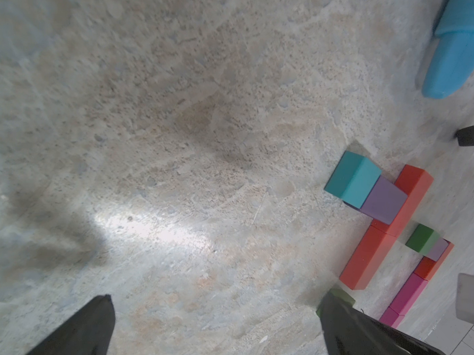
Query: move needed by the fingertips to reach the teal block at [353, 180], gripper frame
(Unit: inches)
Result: In the end effector's own frame, reaching the teal block at [353, 180] takes a move of 3.5 in right, 0.7 in up and 2.7 in forward.
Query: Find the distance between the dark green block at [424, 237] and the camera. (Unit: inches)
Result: The camera sees the dark green block at [424, 237] at a depth of 10.2 in.
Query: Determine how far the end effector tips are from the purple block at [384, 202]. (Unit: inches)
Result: Right now, the purple block at [384, 202] is 6.1 in from the gripper tips.
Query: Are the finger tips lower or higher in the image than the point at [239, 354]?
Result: In the image, the finger tips appear higher than the point at [239, 354].
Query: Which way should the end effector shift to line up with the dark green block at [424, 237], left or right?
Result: To grasp the dark green block at [424, 237], the jaws have to slide right.
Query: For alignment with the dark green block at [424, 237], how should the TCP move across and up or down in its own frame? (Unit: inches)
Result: In the tool frame, pointing the fingers straight at the dark green block at [424, 237] calls for a shift of 9.4 in right and 3.5 in down.
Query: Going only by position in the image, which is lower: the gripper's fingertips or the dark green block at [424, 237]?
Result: The gripper's fingertips are lower in the image.
